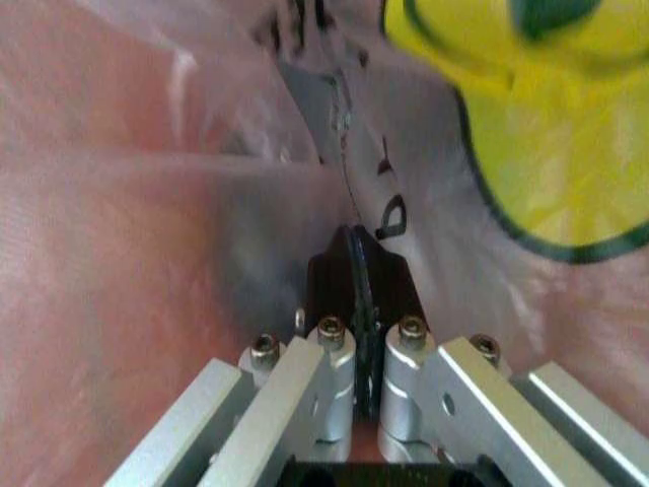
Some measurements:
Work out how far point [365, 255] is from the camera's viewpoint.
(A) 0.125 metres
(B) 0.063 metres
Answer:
A
